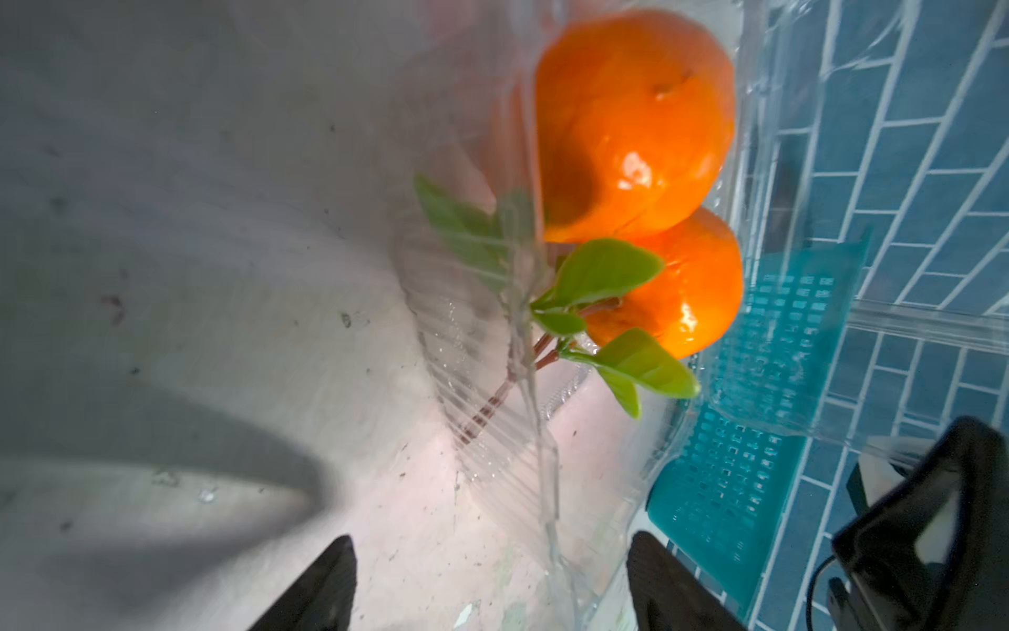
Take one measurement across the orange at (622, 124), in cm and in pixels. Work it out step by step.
Physical size ≈ 4.8 cm
Opposite edges: (537, 130), (733, 117)
Apparent size = sqrt((733 - 537)^2 + (130 - 117)^2) = 196 px
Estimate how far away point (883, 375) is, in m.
0.54
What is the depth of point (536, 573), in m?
0.22
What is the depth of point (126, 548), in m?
0.07
